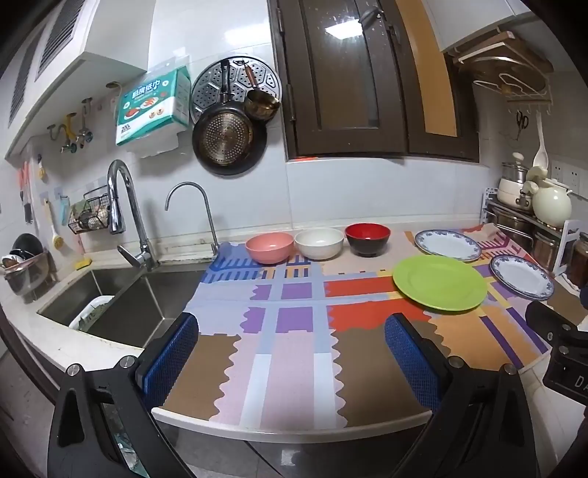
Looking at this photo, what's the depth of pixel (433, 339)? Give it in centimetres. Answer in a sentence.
Pixel (433, 339) lies at roughly 27.9 centimetres from the camera.
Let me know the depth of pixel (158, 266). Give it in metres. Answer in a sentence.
Looking through the camera, pixel (158, 266) is about 0.674 metres away.
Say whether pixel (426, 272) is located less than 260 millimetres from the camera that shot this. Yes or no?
no
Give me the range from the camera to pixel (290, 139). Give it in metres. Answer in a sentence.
Along the camera's viewing axis, pixel (290, 139) is 0.645 metres out.
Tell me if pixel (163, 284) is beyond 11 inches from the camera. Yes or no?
yes
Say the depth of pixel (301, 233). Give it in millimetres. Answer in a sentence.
Pixel (301, 233) is at a depth of 617 millimetres.
